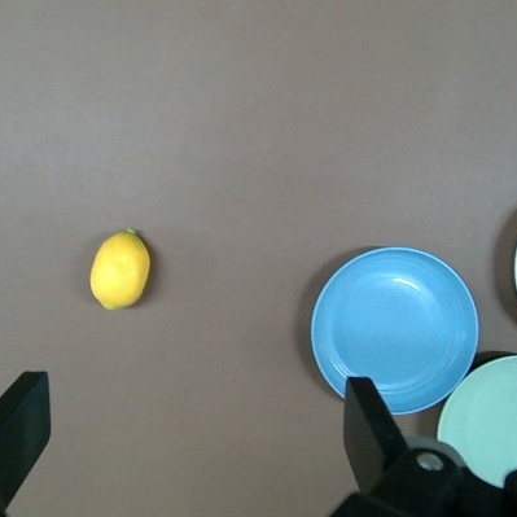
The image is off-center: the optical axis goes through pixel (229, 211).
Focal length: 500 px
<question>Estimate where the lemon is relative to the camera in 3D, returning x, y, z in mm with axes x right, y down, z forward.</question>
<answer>(-123, 65, 562)</answer>
